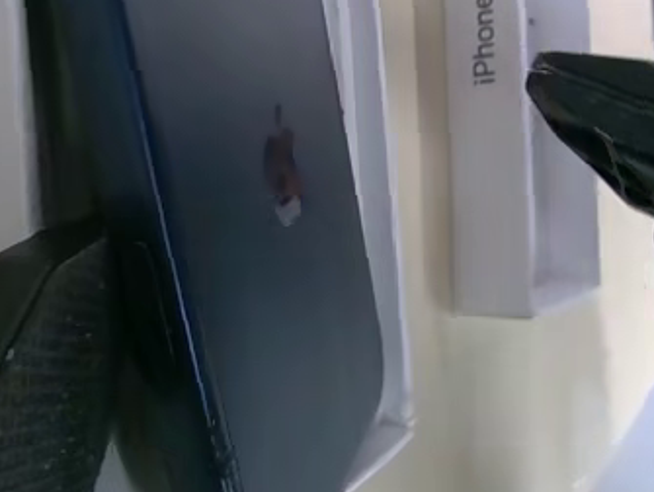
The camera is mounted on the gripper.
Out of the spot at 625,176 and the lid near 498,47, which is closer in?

spot at 625,176

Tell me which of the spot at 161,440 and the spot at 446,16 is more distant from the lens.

spot at 446,16

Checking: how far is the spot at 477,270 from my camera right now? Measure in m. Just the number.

0.254

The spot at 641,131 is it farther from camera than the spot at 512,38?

No

